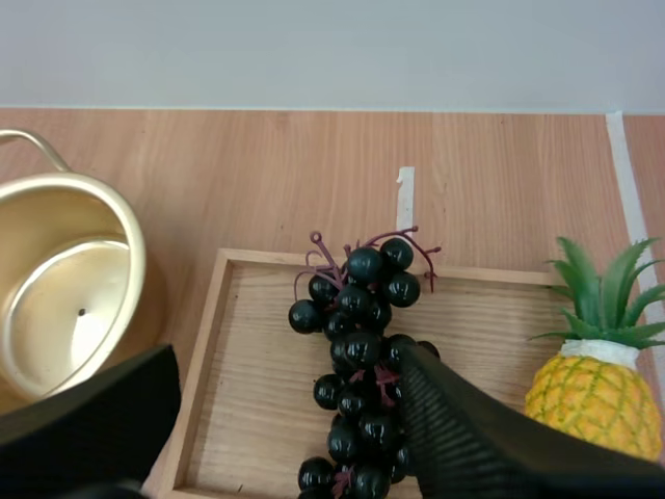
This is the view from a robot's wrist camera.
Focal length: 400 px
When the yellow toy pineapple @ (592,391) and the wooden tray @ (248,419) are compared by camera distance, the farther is the wooden tray.
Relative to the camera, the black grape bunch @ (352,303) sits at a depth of 218 mm.
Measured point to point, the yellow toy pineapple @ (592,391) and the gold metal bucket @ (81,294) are 338 mm apart.
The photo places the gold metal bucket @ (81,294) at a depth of 305 mm.
